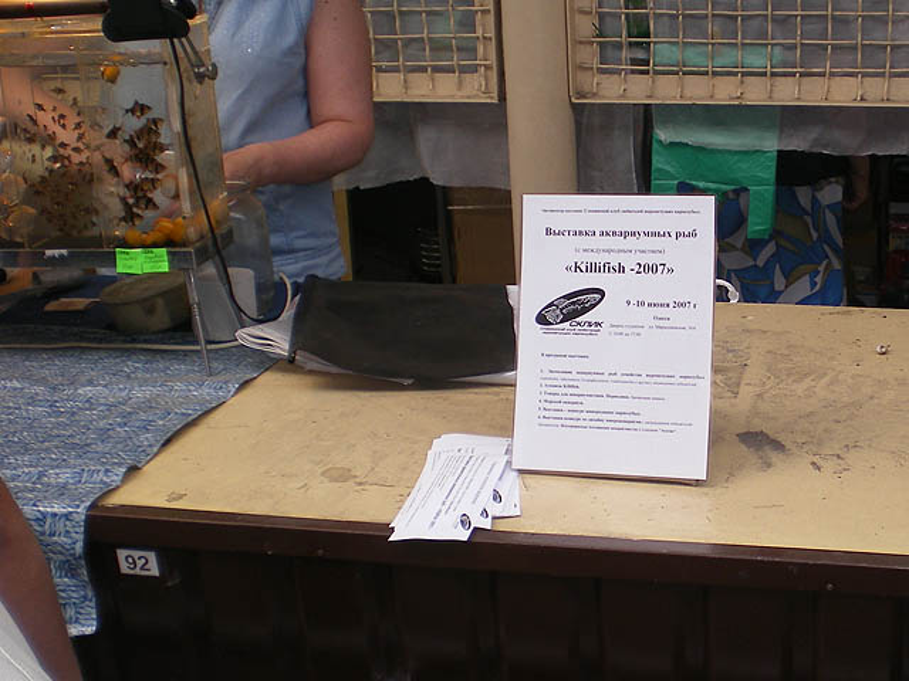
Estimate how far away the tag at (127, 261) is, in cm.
134.1
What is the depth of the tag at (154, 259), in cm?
133.1
